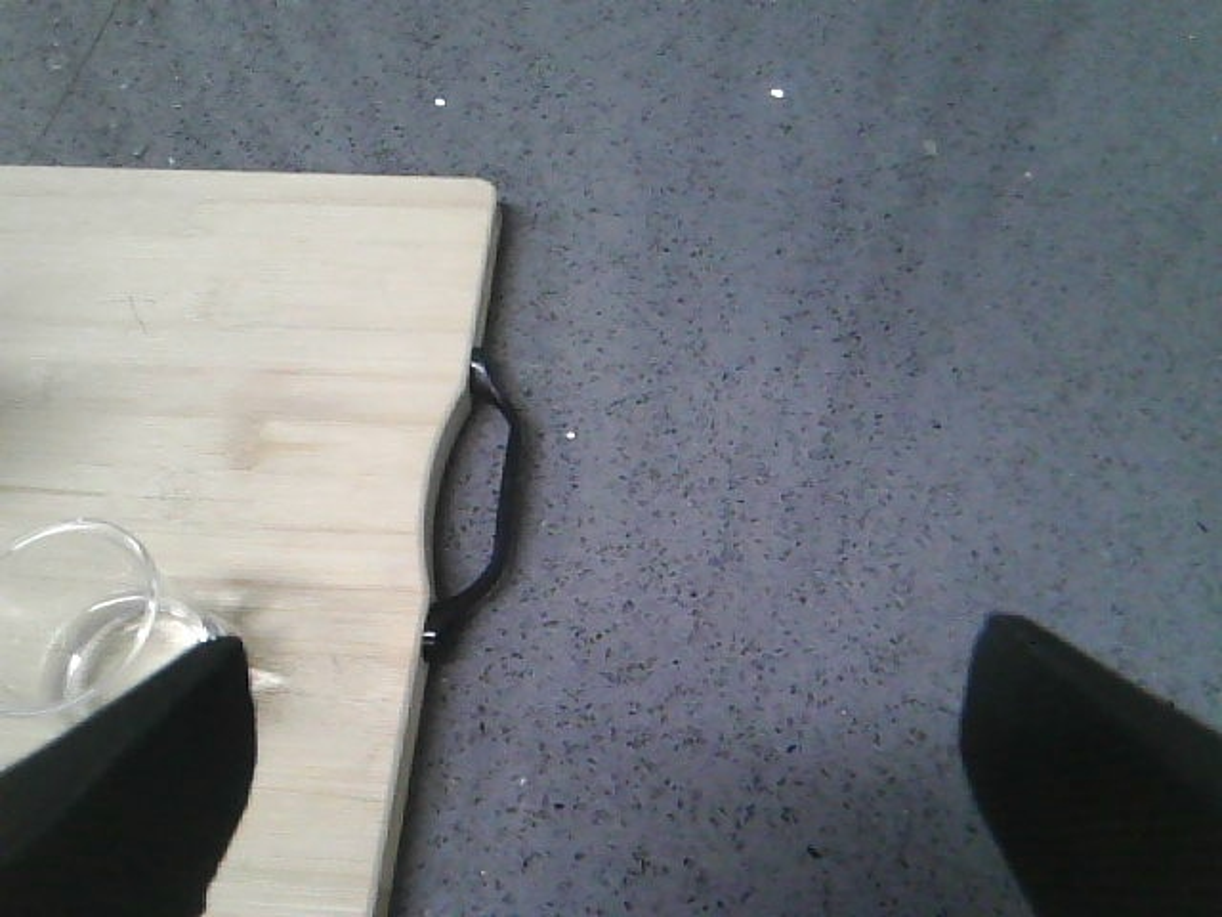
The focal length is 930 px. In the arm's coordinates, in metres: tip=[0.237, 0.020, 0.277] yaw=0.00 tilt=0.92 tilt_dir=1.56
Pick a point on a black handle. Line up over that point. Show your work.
Black handle: at (447, 612)
Where the gripper would land: (623, 878)
Offset right in the picture ≈ -0.051 m
Offset up in the picture ≈ 0.074 m
Picture right, in the arm's axes = (cos(yaw), sin(yaw)) = (cos(0.00), sin(0.00)) = (1.000, 0.000)
Picture up, in the arm's axes = (-sin(yaw), cos(yaw)) = (0.000, 1.000)
Move = offset right × picture right + offset up × picture up = -0.051 × (1.000, 0.000) + 0.074 × (0.000, 1.000) = (-0.051, 0.074) m
Target = tip + move = (0.237, 0.020) + (-0.051, 0.074) = (0.186, 0.094) m
Distance to move = √((-0.051)² + 0.074²) = 0.090 m
Lined up to begin with (within 0.02 m)? 0.090 ≥ 0.02, so no
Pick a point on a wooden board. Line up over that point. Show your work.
Wooden board: at (235, 352)
Where the gripper would land: (623, 878)
Offset right in the picture ≈ -0.131 m
Offset up in the picture ≈ 0.173 m
Picture right, in the arm's axes = (cos(yaw), sin(yaw)) = (cos(0.00), sin(0.00)) = (1.000, 0.000)
Picture up, in the arm's axes = (-sin(yaw), cos(yaw)) = (0.000, 1.000)
Move = offset right × picture right + offset up × picture up = -0.131 × (1.000, 0.000) + 0.173 × (0.000, 1.000) = (-0.131, 0.173) m
Target = tip + move = (0.237, 0.020) + (-0.131, 0.173) = (0.106, 0.193) m
Distance to move = √((-0.131)² + 0.173²) = 0.217 m
Lined up to begin with (within 0.02 m)? 0.217 ≥ 0.02, so no
